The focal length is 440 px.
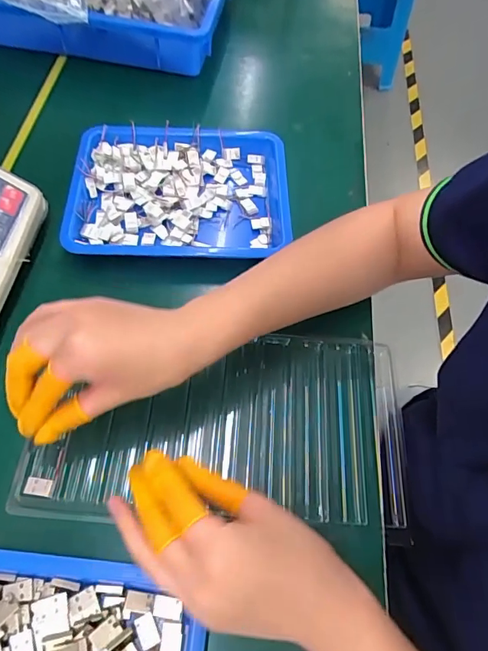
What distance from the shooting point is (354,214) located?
1.243 feet

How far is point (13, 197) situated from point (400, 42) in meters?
1.959

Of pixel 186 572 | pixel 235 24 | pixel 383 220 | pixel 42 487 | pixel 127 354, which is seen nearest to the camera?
pixel 186 572

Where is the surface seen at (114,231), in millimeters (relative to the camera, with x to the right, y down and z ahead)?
(-126, -92, 433)

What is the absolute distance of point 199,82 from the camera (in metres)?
0.592

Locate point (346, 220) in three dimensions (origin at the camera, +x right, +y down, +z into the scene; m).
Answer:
(0.087, -0.089, 0.379)

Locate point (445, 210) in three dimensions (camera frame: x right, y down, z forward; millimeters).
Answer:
(145, -83, 320)

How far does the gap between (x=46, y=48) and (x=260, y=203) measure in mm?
369

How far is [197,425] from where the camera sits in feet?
1.398

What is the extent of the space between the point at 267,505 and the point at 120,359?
4.95 inches

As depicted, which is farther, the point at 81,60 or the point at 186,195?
the point at 81,60

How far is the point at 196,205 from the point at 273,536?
0.328m

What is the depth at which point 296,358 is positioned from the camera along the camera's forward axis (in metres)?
0.434

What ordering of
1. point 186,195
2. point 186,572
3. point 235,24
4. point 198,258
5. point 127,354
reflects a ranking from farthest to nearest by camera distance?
point 235,24 > point 186,195 > point 198,258 > point 127,354 > point 186,572

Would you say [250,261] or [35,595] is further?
[250,261]

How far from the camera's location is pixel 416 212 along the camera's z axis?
367 mm

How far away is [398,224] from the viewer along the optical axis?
37.0 cm

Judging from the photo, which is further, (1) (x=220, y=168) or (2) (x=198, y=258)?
(1) (x=220, y=168)

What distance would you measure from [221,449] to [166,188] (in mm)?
271

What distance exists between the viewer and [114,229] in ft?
1.421

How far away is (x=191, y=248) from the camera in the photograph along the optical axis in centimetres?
41.8

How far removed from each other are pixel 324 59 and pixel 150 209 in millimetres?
356

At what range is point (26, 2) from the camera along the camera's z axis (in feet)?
1.648
